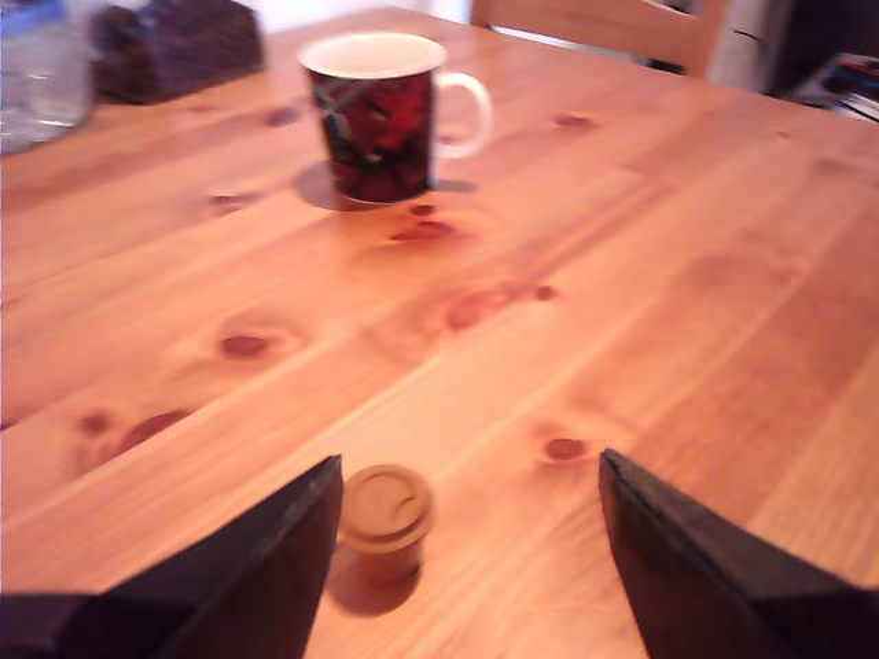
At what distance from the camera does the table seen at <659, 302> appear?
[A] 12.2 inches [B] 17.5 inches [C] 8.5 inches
A
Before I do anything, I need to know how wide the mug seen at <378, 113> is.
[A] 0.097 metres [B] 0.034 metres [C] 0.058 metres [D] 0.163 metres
A
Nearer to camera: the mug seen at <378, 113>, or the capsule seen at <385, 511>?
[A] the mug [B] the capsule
B
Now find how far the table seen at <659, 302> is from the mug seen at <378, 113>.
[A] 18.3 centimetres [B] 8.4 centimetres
A
